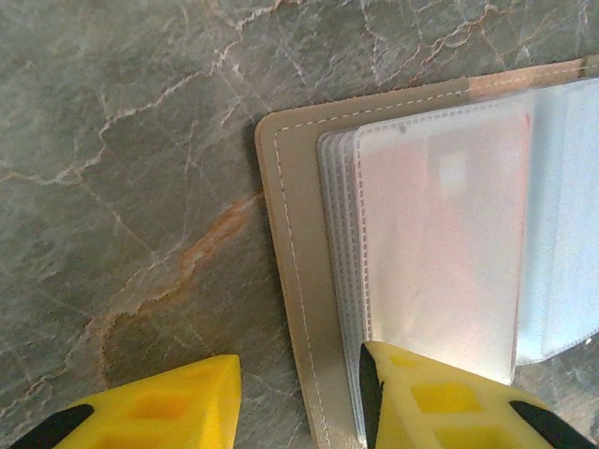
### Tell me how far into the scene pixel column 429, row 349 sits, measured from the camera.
10.3 centimetres

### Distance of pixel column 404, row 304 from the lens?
9.6 centimetres

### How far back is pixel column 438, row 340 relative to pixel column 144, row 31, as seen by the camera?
3.4 centimetres

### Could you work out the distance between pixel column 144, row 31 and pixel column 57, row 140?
2.6 centimetres

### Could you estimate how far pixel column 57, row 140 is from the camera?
6.9 centimetres

